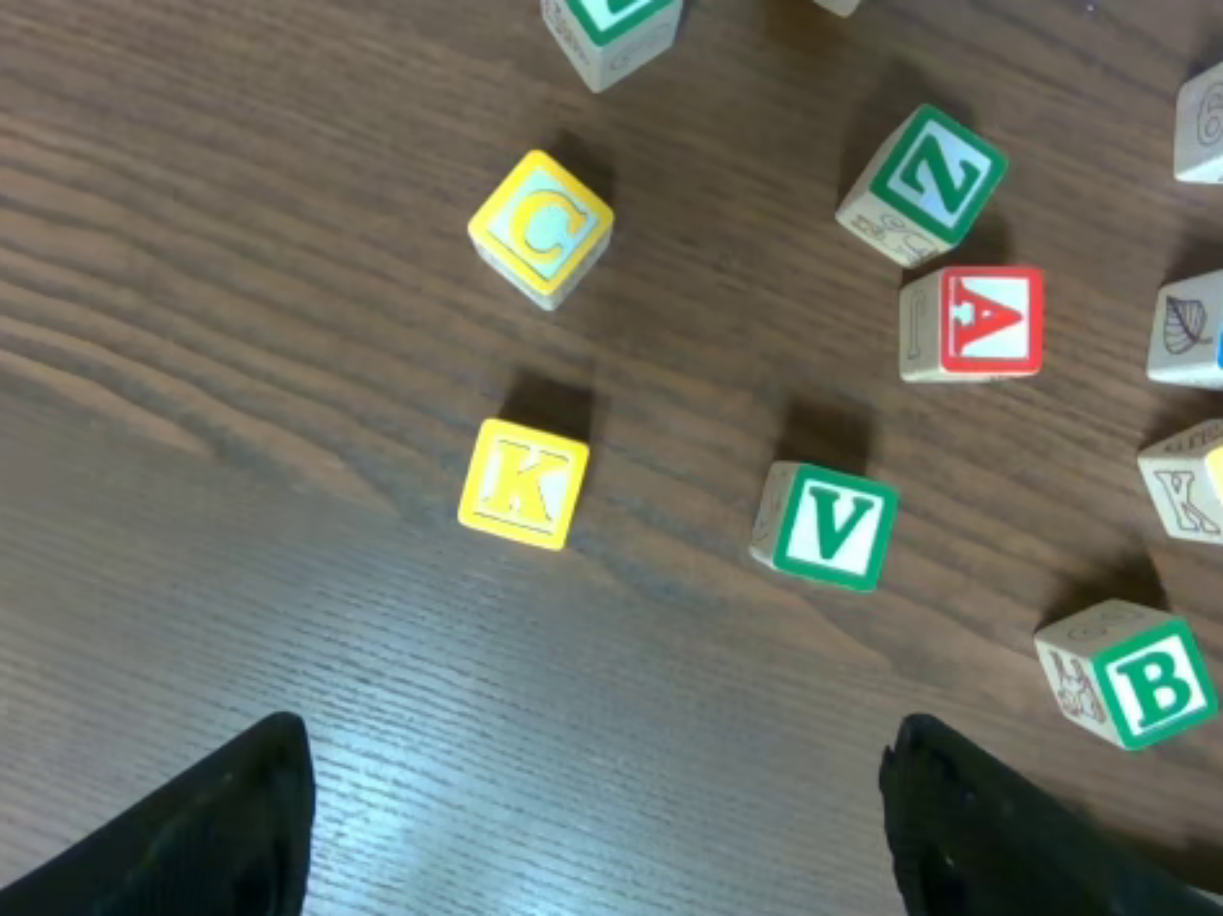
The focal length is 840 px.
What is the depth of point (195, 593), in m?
0.255
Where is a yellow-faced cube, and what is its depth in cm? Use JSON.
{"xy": [544, 221], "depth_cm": 22.6}
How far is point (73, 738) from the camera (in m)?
0.255
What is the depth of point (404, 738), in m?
0.258
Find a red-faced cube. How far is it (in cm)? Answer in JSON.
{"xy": [976, 309], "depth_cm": 23.0}
